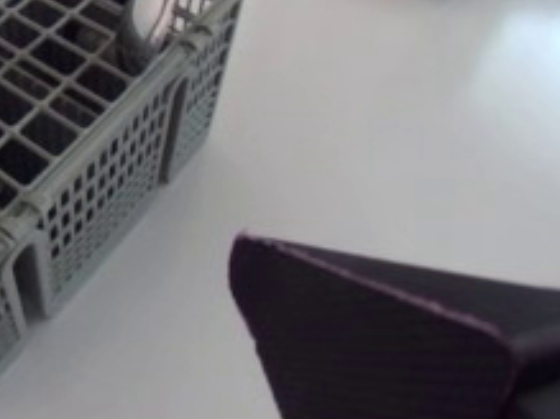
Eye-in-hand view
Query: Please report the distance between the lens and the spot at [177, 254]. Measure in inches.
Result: Roughly 11.6 inches from the viewpoint.
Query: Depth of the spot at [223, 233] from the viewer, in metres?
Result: Roughly 0.308 metres.
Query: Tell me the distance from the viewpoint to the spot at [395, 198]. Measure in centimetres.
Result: Around 35.3 centimetres.
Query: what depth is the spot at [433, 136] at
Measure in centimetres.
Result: Around 38.9 centimetres.
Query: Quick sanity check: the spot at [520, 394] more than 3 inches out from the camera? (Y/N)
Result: N
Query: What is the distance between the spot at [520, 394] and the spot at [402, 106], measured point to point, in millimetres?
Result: Estimated: 358 millimetres.
